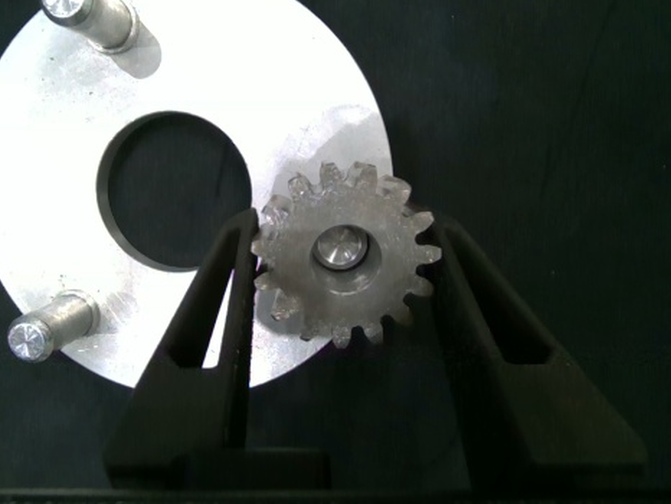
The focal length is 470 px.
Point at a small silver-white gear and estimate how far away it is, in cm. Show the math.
Pixel: (337, 249)
Opposite edges: (325, 335), (368, 165)
Size in pixels = √((368 − 325)² + (335 − 165)²) = 175 px
Actual size ≈ 3.9 cm
Distance from the camera = focal length × actual size / size in pixels = 470 × 3.9 / 175 = 10.5 cm
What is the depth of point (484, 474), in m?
0.079
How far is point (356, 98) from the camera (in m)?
0.139
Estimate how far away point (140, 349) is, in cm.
15.9
